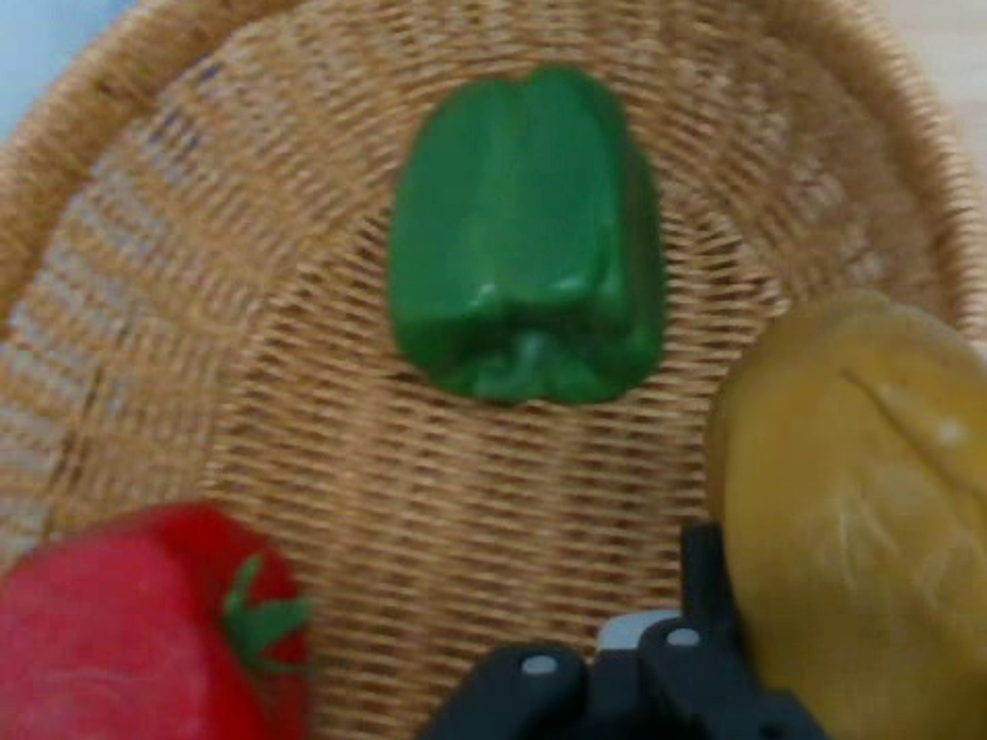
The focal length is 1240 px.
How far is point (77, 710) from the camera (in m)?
0.279
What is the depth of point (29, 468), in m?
0.347
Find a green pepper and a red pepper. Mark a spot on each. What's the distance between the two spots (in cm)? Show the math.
Green pepper: pixel (528, 233), depth ≈ 30.5 cm
Red pepper: pixel (143, 654), depth ≈ 28.2 cm
Gap across the image ≈ 13.0 cm
Depth gap = 30.5 − 28.2 = 2.3 cm
Distance = √(gap across the image² + depth gap²) = √(13.0² + 2.3²) = 13.2 cm
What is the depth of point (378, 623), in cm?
34.0
